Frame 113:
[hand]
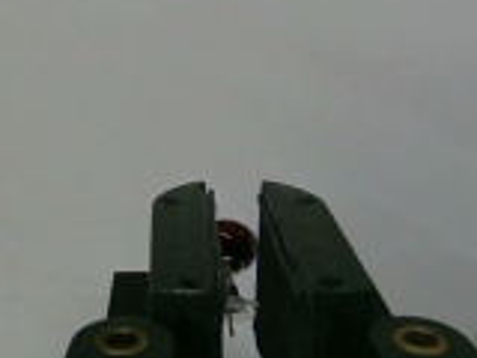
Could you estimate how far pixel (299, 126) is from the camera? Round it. Maybe 18 cm.
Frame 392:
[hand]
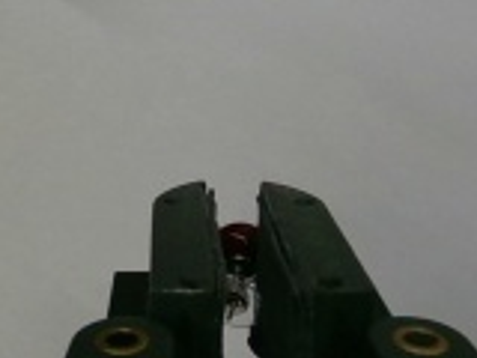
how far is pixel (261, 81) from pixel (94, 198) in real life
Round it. That's roughly 7 cm.
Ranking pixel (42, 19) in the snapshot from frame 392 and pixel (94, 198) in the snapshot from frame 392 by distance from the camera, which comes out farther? Pixel (42, 19) in the snapshot from frame 392, by depth.
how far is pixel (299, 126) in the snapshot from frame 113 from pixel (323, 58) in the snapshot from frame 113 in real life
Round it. Somewhere around 3 cm.
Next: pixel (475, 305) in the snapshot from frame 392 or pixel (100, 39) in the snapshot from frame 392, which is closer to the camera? pixel (475, 305) in the snapshot from frame 392
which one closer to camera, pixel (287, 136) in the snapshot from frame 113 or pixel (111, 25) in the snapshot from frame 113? pixel (287, 136) in the snapshot from frame 113
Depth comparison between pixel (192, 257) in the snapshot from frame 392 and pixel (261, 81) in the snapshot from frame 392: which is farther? Pixel (261, 81) in the snapshot from frame 392 is further.
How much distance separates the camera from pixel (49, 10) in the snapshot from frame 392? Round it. Its depth is about 23 cm.
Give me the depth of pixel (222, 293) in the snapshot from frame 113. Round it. Somewhere near 8 cm.
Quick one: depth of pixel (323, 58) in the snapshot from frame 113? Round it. The camera is 19 cm from pixel (323, 58) in the snapshot from frame 113.
